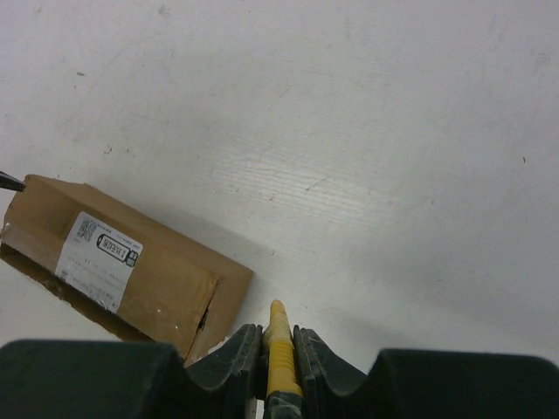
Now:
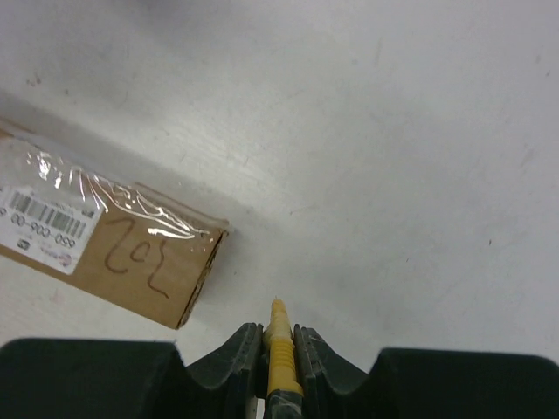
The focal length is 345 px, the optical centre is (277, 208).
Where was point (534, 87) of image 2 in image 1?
out of view
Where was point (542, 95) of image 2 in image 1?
out of view
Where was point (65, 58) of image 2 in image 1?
[123, 127]
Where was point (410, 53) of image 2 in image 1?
out of view
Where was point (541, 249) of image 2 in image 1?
out of view
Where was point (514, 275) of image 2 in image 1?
out of view
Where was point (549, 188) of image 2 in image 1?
out of view
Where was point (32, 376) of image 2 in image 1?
on the gripper
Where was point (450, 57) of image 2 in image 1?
out of view
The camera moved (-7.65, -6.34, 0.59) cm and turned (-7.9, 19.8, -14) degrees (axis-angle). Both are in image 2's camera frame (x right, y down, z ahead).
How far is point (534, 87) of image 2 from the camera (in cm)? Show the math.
Same point in image 1: out of view, so can't triangulate
Estimated depth ≈ 30.5 cm
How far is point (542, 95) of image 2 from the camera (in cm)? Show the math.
Same point in image 1: out of view, so can't triangulate
Estimated depth ≈ 30.6 cm
